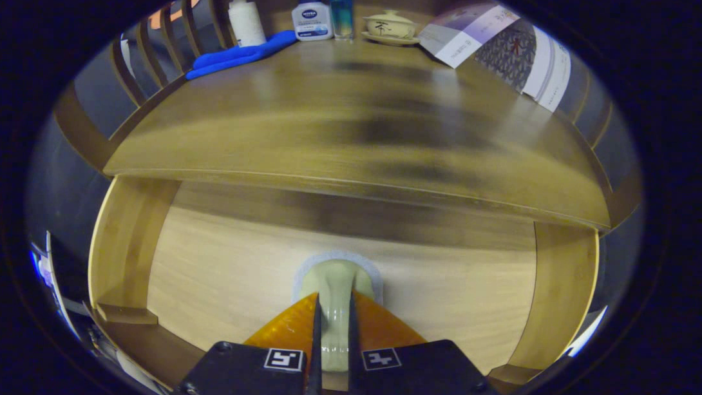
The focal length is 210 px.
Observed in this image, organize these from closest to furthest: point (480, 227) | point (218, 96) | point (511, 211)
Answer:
point (511, 211)
point (218, 96)
point (480, 227)

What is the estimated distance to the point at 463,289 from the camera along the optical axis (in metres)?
0.162

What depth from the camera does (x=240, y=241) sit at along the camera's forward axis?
186 mm

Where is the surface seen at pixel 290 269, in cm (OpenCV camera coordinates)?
(-5.6, 7.5, 17.4)

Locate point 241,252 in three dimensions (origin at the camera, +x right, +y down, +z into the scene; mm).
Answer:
(-109, 62, 180)

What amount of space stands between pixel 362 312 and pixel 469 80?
255mm

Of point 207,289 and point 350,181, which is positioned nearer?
point 350,181

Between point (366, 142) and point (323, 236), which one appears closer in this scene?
point (366, 142)

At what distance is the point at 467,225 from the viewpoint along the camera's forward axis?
0.197m

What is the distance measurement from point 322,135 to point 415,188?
0.182 feet

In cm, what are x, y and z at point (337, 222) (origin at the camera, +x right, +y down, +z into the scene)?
(-1.3, 2.8, 20.0)

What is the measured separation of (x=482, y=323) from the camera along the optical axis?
140mm

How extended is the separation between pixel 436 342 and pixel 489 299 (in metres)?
0.151

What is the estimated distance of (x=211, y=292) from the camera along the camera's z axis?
0.154 meters

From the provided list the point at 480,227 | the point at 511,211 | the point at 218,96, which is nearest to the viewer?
the point at 511,211

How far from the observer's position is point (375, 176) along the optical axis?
91 millimetres

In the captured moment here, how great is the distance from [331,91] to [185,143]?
0.374 feet

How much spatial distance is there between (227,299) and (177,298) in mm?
79

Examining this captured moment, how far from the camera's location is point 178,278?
0.511 feet

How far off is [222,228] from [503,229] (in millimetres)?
321

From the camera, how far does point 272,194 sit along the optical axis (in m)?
0.215

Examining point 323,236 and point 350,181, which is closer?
point 350,181

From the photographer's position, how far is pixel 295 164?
95 mm
